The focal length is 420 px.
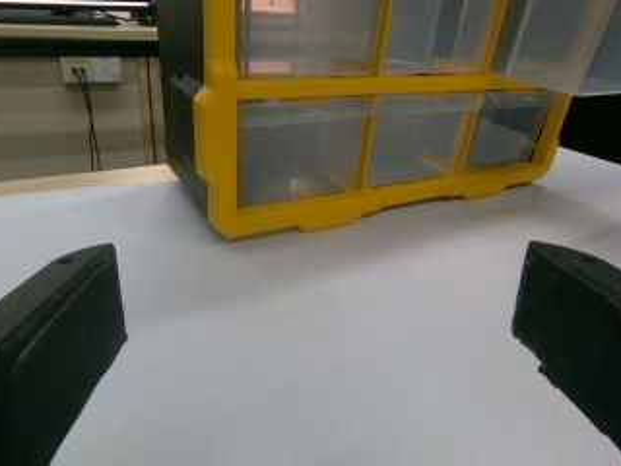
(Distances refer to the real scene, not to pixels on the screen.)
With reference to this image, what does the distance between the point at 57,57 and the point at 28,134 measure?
0.365 m

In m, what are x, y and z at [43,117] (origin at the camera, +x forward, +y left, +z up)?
(1.517, 1.016, 0.440)

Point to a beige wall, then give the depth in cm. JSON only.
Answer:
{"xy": [10, 117], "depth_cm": 146.8}

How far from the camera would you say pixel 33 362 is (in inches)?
2.35

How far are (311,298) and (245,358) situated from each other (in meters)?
0.068

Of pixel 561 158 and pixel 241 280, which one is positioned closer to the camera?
pixel 241 280

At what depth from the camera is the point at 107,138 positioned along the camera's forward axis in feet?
5.441

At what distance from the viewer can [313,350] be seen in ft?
0.769

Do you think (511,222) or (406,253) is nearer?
(406,253)

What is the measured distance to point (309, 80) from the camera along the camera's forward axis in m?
0.301

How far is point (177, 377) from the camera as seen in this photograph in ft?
0.680

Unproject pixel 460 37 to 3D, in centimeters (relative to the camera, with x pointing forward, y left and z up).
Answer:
(36.1, -12.4, 16.2)

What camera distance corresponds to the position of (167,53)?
14.06 inches

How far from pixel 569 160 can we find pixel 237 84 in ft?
1.721

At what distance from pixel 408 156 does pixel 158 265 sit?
0.800ft

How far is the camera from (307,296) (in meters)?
0.278

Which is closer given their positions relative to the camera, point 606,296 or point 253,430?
point 606,296

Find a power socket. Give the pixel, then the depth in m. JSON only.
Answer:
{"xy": [90, 66], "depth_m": 1.484}

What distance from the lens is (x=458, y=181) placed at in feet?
1.408
